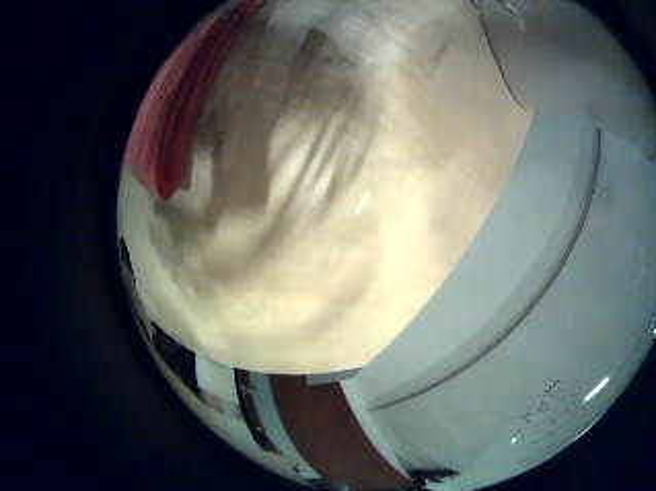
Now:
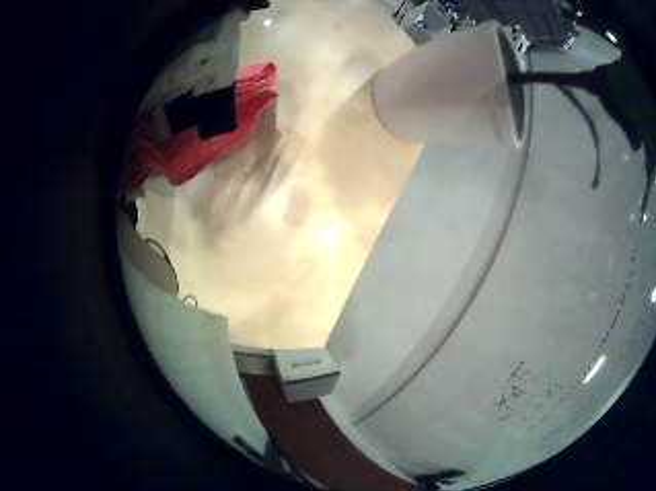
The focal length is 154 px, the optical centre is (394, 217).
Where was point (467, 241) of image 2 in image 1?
[536, 243]
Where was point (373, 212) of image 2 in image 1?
[473, 215]
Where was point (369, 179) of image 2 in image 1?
[481, 159]
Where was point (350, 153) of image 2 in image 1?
[462, 101]
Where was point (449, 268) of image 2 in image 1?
[510, 272]
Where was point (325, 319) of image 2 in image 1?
[376, 347]
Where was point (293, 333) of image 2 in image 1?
[332, 363]
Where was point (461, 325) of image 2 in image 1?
[511, 337]
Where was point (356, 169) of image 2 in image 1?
[468, 136]
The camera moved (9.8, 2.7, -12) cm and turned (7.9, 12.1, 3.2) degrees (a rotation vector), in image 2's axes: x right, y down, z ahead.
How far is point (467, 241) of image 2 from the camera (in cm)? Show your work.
Same point in image 1: (536, 243)
Lens distortion: too large to triangulate
Depth by eye ≈ 62.5 cm
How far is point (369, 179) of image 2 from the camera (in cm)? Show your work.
Same point in image 1: (481, 159)
Lens distortion: too large to triangulate
Depth by eye ≈ 27.4 cm
